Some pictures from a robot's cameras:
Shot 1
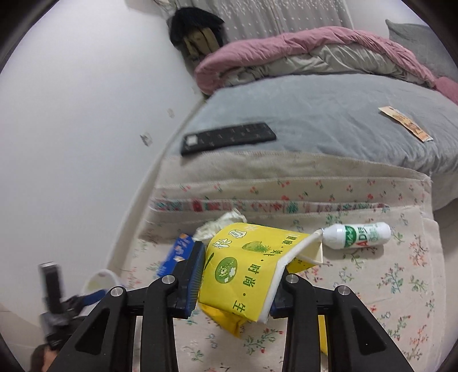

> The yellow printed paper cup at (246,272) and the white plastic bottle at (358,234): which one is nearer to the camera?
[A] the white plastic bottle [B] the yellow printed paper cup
B
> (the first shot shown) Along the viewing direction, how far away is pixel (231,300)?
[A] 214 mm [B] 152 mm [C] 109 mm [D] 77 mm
D
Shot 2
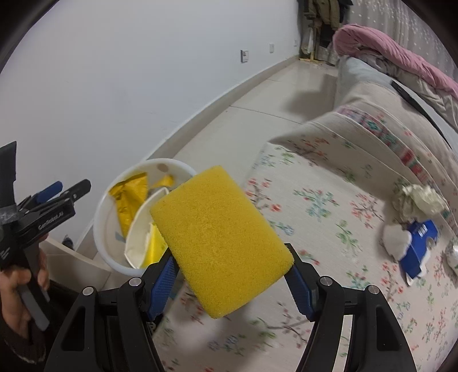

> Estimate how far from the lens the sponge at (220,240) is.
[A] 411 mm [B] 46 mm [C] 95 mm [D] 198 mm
C
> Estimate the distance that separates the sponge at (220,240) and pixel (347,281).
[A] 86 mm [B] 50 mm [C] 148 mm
C
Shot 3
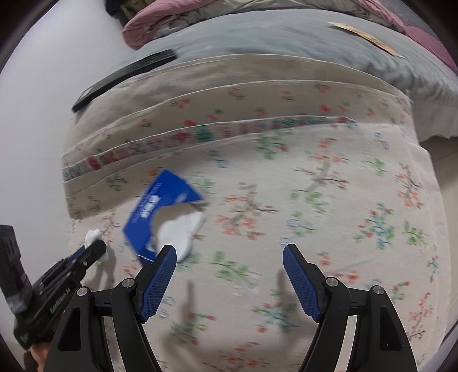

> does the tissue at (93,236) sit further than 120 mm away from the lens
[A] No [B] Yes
B
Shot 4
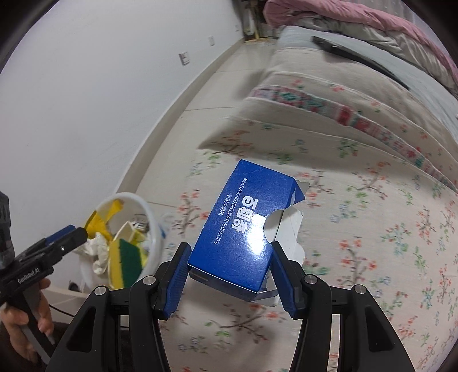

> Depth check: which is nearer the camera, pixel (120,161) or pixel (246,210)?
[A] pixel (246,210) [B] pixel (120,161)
A
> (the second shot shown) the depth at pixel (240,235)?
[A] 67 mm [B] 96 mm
B
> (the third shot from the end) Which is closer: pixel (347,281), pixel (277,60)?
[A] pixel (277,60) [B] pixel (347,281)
B
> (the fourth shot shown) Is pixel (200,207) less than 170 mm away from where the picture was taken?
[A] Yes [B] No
B
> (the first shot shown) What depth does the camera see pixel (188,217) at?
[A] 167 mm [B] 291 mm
B
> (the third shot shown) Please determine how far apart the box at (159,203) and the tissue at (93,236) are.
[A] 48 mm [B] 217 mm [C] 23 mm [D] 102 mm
D
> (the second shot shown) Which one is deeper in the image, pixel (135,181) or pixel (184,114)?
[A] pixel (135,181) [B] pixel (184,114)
B
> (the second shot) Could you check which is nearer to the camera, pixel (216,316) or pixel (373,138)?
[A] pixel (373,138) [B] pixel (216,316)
B
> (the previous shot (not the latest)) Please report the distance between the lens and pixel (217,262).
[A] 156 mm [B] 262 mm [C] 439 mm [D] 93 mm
A
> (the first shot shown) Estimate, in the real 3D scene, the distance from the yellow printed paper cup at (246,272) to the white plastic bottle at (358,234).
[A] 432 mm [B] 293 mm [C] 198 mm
C
